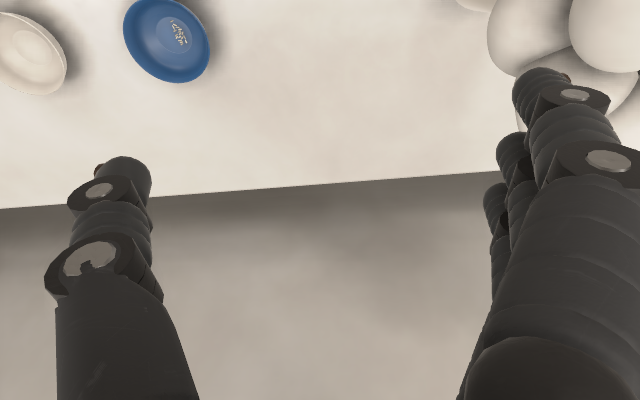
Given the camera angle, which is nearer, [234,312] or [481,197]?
[234,312]

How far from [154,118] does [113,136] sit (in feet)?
0.334

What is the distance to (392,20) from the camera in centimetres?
58.0

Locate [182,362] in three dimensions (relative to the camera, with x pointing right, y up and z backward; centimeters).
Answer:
(-2.9, -3.4, -7.3)

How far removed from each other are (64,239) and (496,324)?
1292 millimetres

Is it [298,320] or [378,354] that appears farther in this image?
[298,320]

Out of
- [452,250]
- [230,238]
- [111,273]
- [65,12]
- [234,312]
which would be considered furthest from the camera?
[230,238]

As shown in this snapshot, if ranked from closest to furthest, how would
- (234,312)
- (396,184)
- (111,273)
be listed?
(111,273), (234,312), (396,184)

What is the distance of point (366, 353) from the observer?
737 mm

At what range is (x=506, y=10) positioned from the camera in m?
0.253

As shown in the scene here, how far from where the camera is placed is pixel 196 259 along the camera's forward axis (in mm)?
964

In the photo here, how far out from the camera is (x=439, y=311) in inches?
31.29

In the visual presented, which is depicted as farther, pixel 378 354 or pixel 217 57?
pixel 378 354

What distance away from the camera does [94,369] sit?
2.54 inches

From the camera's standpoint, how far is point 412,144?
74.3cm

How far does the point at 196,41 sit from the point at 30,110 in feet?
1.204

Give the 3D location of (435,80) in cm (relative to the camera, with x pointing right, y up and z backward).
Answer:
(21.3, 22.1, -65.0)

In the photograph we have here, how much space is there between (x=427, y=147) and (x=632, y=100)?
514 mm

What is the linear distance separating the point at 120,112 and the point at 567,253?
2.534ft

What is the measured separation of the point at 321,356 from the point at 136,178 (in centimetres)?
70.3

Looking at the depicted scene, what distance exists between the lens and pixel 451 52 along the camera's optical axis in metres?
0.617

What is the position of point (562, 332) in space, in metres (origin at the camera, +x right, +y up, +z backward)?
(0.029, -0.016, -0.042)

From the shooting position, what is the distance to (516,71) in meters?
0.284
